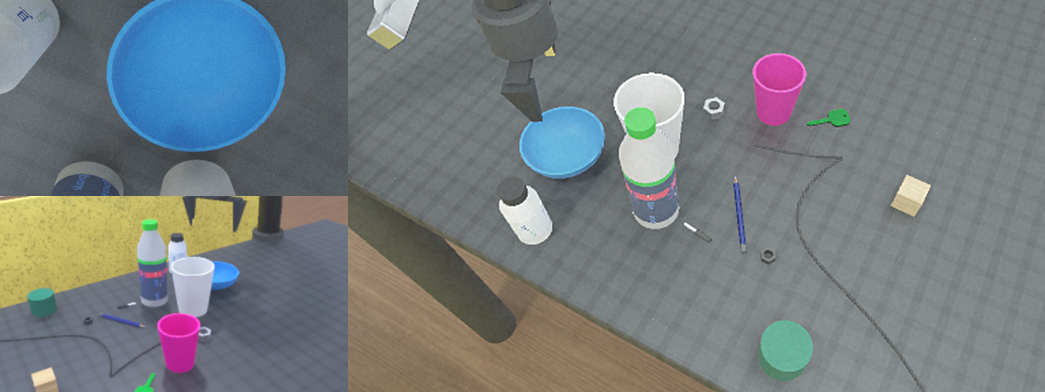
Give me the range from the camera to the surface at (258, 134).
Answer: 279 millimeters.
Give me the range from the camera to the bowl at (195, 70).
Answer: 248 millimeters.
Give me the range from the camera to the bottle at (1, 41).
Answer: 169 millimeters.
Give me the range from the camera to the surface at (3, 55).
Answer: 169 millimeters.
